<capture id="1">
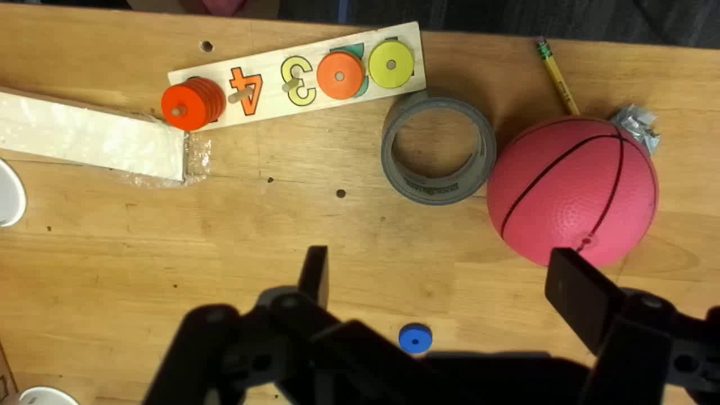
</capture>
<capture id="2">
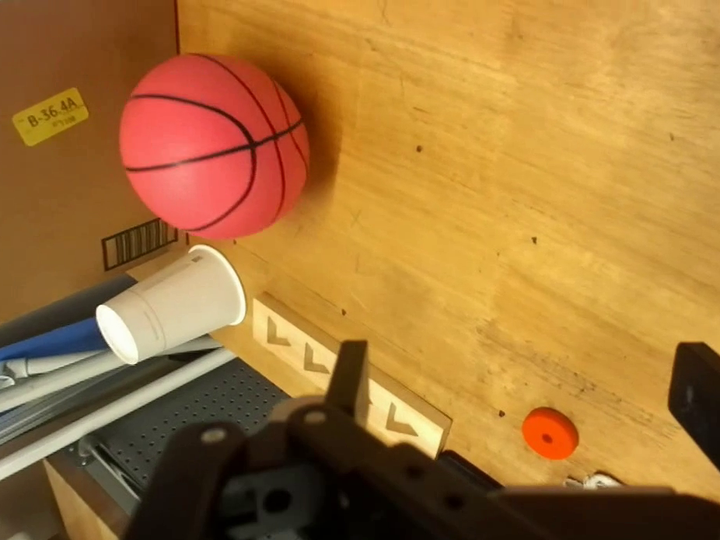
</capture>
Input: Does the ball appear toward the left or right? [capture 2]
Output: left
